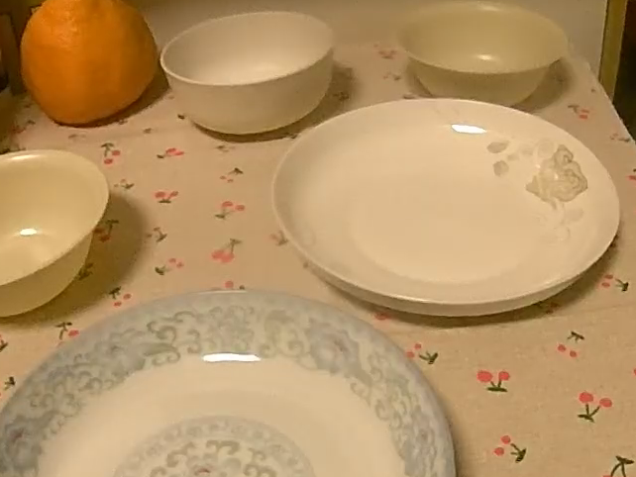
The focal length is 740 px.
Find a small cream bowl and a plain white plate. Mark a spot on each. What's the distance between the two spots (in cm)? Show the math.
Small cream bowl: at (485, 50), depth ≈ 47.2 cm
Plain white plate: at (446, 204), depth ≈ 37.6 cm
Difference across the image ≈ 13.4 cm
Depth difference = 47.2 - 37.6 = 9.6 cm
Straight-line distance = √(difference across the image² + depth difference²) = √(13.4² + 9.6²) = 16.5 cm
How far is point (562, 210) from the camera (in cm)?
36.0
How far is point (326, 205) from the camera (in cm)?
37.7
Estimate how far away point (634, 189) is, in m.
0.372
